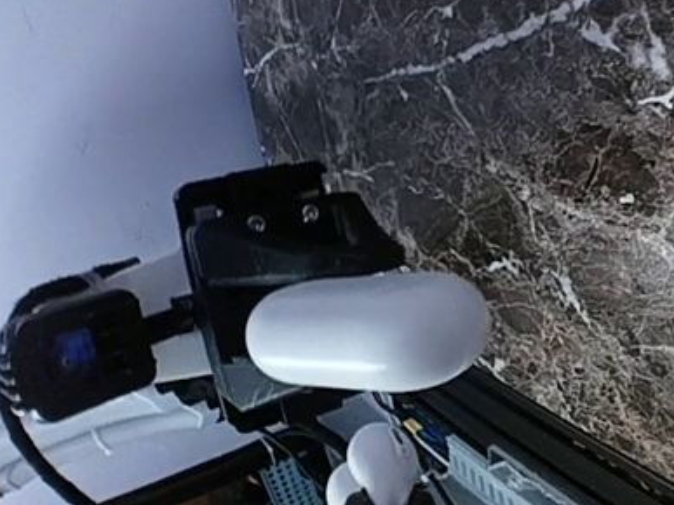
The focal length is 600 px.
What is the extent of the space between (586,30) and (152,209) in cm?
53.9

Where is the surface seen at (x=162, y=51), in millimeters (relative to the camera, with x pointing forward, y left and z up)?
(609, 193, 216)

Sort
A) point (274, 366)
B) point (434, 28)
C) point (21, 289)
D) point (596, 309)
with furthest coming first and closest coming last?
point (21, 289) > point (434, 28) > point (596, 309) > point (274, 366)

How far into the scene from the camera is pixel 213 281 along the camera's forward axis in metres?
0.206

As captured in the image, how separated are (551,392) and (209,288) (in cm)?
19.9

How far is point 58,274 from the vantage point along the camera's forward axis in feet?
2.038

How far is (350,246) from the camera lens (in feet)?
0.663

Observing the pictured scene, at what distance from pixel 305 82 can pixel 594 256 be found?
298mm

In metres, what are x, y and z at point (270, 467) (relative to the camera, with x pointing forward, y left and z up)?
(0.868, 0.104, -0.327)

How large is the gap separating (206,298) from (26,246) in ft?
1.598

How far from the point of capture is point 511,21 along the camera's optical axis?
0.797 feet

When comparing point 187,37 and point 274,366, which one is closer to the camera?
point 274,366

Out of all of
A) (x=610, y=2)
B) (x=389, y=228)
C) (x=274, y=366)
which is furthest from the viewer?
(x=389, y=228)

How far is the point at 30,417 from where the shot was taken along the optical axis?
0.560ft

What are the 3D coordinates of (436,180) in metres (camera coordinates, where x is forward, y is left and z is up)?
(0.345, -0.058, 0.042)

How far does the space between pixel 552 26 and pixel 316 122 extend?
0.274m

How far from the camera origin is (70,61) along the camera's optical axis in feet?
1.870

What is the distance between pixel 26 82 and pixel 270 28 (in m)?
0.277

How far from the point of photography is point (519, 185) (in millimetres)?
278

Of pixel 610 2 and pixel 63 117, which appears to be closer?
pixel 610 2

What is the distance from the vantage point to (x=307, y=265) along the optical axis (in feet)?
0.616

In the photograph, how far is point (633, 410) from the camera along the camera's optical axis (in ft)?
0.827

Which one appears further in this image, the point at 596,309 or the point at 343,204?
the point at 596,309
